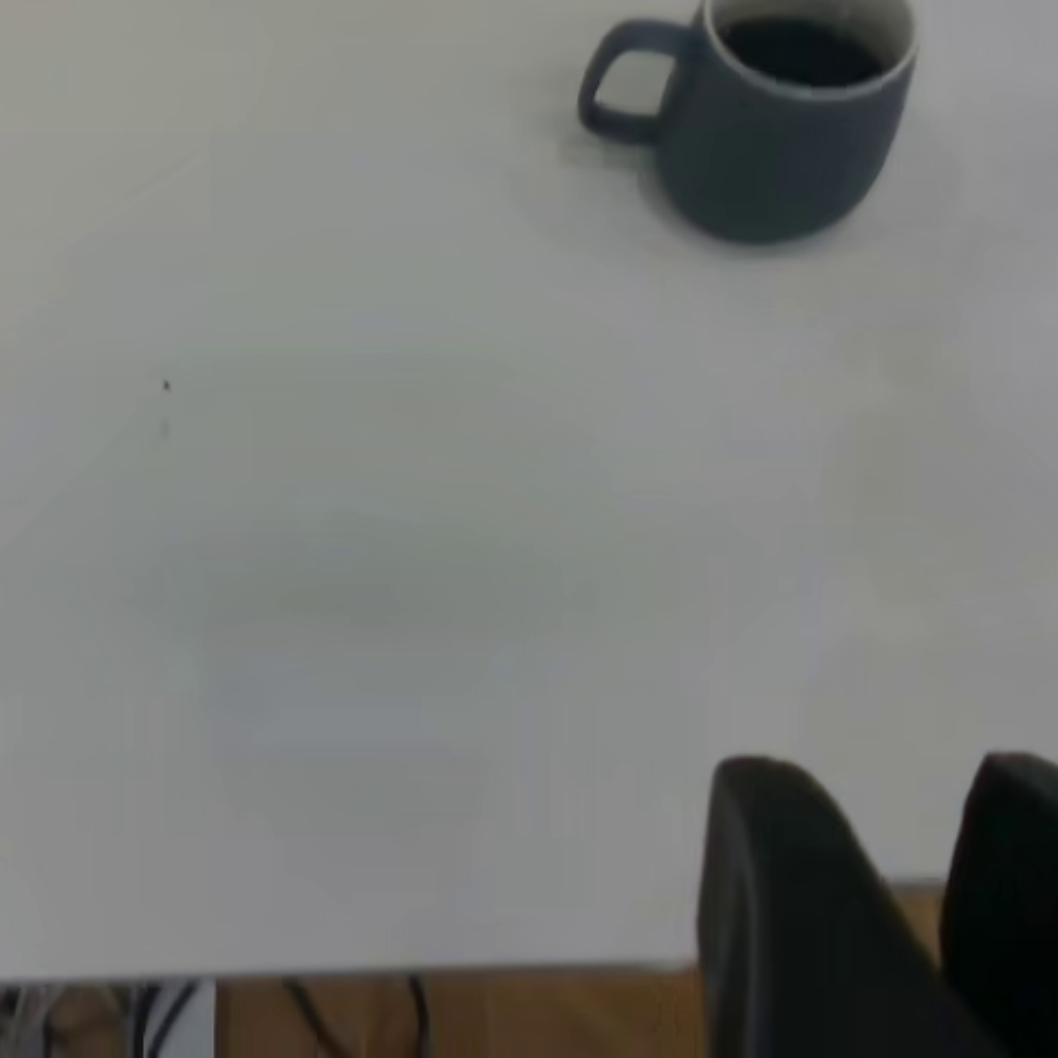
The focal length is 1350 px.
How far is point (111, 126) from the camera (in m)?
0.622
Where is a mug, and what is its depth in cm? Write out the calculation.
Location: (761, 122)
Edges: (583, 122), (898, 122)
Apparent size = 898 - 583 = 315 px
Physical size ≈ 12.7 cm
Distance from the camera = focal length × physical size / apparent size = 1350 × 12.7 / 315 = 54.4 cm
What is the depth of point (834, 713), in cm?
49.4
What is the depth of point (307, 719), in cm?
49.7
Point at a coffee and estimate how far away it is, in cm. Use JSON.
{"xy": [803, 51], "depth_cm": 56.8}
